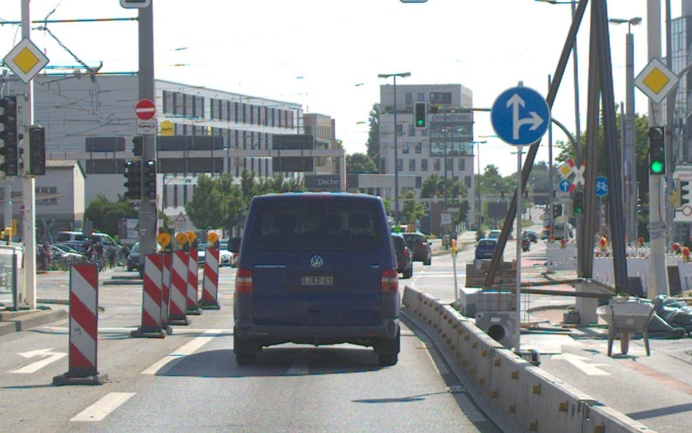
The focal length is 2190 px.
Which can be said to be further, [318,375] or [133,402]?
[318,375]

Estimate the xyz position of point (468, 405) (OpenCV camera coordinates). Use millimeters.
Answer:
(1058, 1622, 18974)

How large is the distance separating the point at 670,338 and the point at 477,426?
15.8 metres

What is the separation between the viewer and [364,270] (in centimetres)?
2370

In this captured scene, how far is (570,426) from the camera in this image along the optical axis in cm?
1374

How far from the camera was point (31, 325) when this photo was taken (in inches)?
1247

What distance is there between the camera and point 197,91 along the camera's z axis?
60.9 metres

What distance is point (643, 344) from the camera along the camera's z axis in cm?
2893

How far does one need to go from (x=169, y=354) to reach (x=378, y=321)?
3.90m

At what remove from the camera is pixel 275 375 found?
22.9 metres

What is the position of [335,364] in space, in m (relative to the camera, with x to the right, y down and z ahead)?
(-0.11, 1.64, 24.42)

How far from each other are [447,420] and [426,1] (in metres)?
20.2

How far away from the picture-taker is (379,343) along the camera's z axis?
943 inches

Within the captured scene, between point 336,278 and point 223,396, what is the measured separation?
402cm

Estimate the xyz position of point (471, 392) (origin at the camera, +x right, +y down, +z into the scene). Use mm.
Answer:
(1165, 1630, 20382)

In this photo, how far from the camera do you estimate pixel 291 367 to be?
2404cm

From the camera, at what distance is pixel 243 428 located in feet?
54.3

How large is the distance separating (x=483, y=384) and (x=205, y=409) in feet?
11.8

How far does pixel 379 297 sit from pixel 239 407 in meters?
5.33
